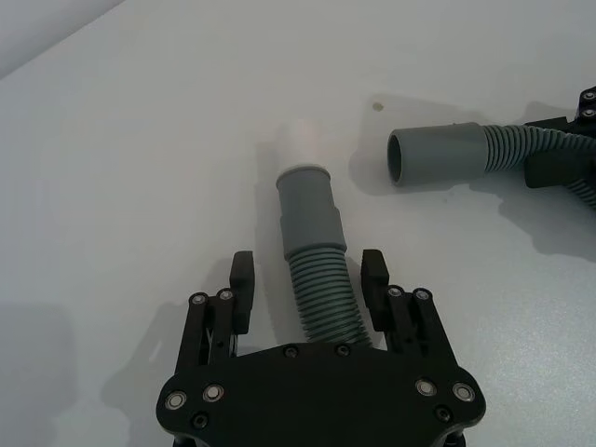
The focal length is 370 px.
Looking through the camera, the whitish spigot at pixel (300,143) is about 15 cm away.
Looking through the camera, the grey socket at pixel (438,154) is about 15 cm away.
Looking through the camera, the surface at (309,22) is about 20 cm away.
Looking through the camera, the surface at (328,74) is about 19 cm away.
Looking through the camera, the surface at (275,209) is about 16 cm away.
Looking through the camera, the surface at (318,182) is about 14 cm away.
